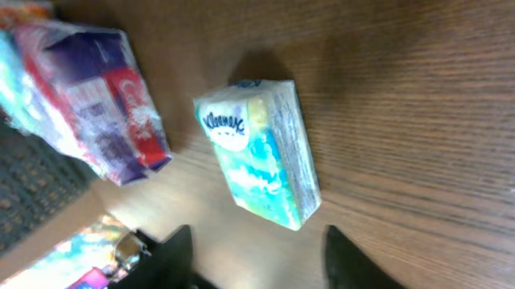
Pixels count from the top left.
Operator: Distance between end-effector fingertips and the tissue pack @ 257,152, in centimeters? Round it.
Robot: Approximately 4 cm
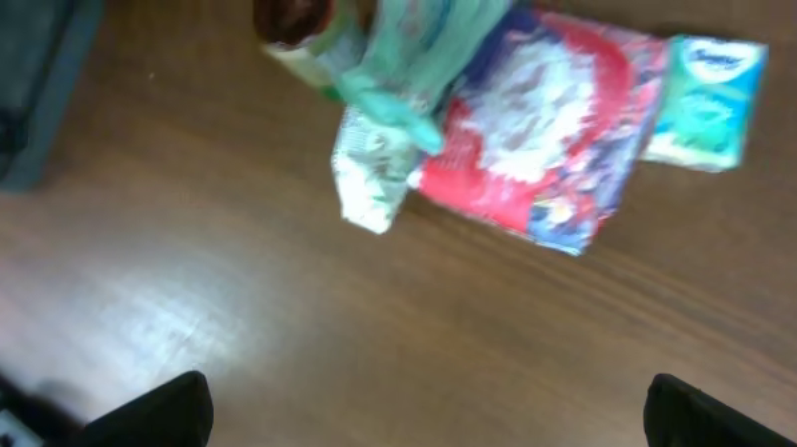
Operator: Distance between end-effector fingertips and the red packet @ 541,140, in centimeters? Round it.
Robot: Approximately 20 cm
